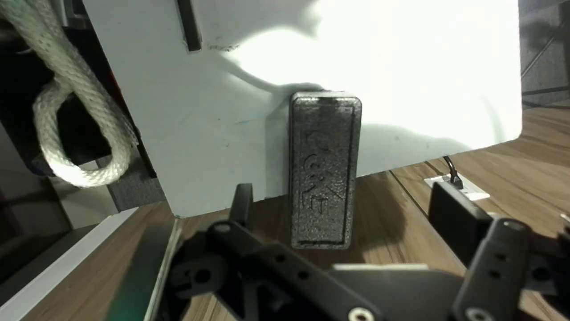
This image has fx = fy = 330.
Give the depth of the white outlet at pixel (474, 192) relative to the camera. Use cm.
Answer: about 70.9 centimeters
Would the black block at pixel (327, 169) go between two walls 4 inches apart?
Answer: yes
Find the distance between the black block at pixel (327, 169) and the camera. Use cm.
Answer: about 24.2 centimeters
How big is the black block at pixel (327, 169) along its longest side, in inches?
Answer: about 4.9 inches
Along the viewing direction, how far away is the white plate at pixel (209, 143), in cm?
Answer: about 27.7 centimeters
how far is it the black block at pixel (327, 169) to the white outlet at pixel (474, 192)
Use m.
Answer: about 0.606 meters
